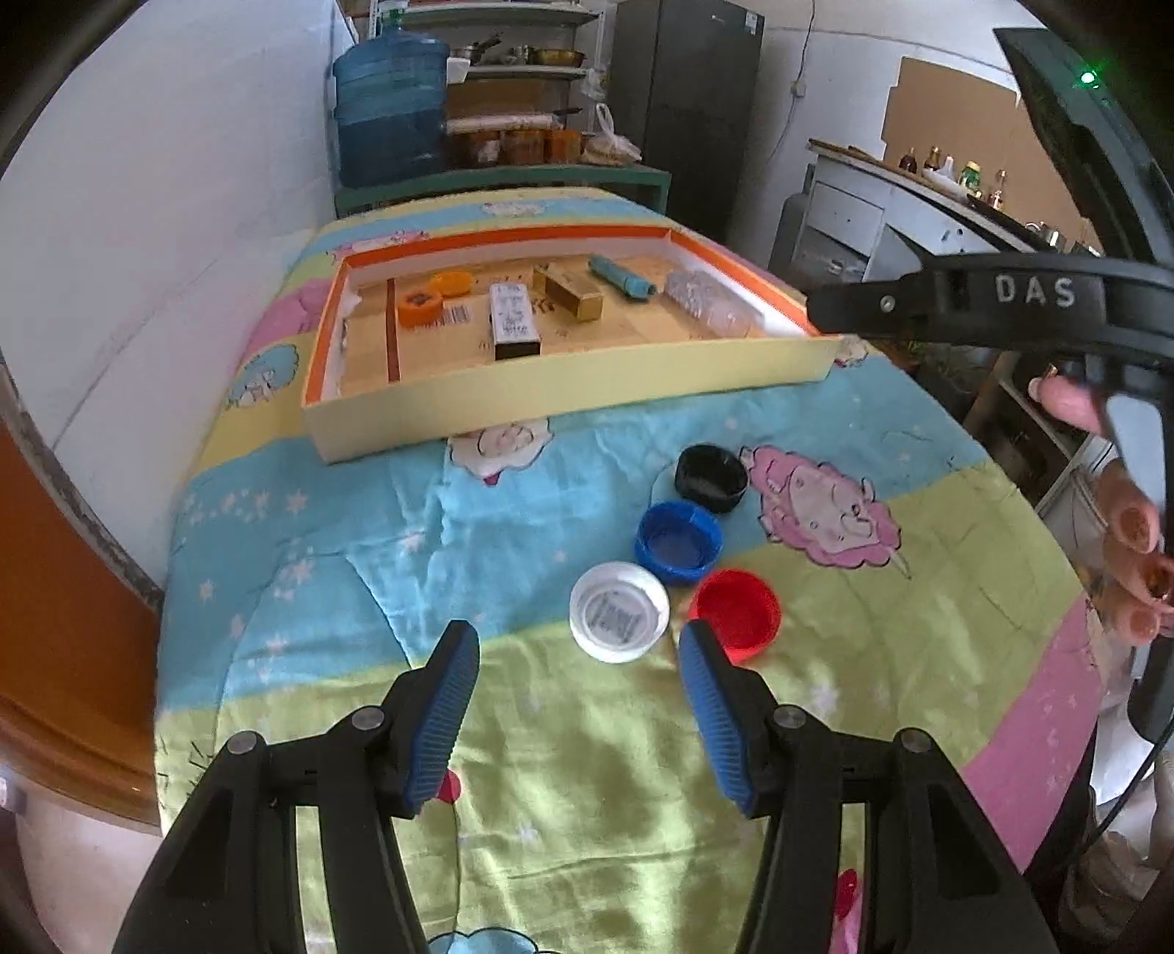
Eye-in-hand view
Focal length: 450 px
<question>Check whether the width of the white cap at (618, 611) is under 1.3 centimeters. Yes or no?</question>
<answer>No.</answer>
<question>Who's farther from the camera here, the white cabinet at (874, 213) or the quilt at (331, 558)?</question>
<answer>The white cabinet.</answer>
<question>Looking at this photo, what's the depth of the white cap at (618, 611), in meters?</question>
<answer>0.137 meters.</answer>
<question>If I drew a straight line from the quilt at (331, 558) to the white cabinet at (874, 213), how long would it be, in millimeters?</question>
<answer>1523 millimeters.</answer>
